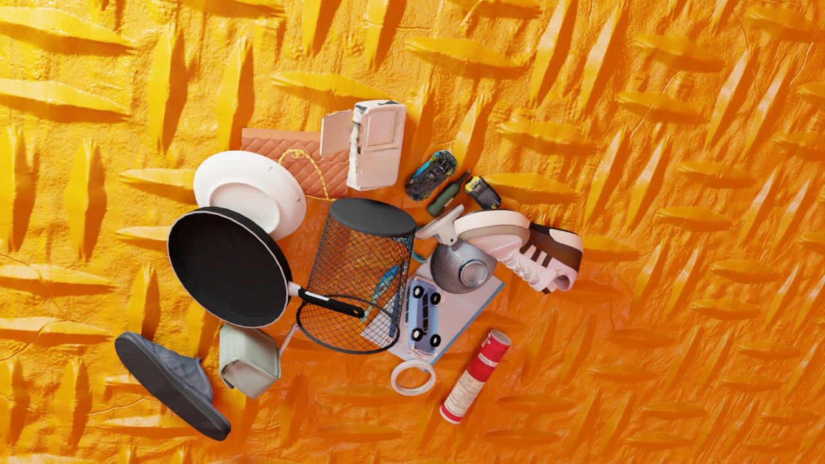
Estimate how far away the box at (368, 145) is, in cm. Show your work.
Edge pixels: (363, 101), (363, 191)
Actual size across the line of sight ≈ 14.2 cm
Apparent size = 191 - 101 = 90 px
Focal length ≈ 590 px
Distance from the camera = focal length × actual size / apparent size = 590 × 14.2 / 90 = 93.1 cm
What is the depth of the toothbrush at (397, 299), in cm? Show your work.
Edge pixels: (404, 261), (392, 337)
Actual size across the line of sight ≈ 14.7 cm
Apparent size = √((404 - 392)² + (337 - 261)²) = 77 px
Distance from the camera = focal length × actual size / apparent size = 590 × 14.7 / 77 = 112.6 cm
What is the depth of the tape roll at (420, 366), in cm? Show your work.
Edge pixels: (390, 377), (436, 377)
Actual size across the line of sight ≈ 9.5 cm
Apparent size = 436 - 390 = 46 px
Distance from the camera = focal length × actual size / apparent size = 590 × 9.5 / 46 = 121.8 cm
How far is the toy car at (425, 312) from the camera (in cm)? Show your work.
Edge pixels: (423, 278), (423, 356)
Actual size across the line of sight ≈ 14.3 cm
Apparent size = 356 - 278 = 78 px
Distance from the camera = focal length × actual size / apparent size = 590 × 14.3 / 78 = 108.2 cm
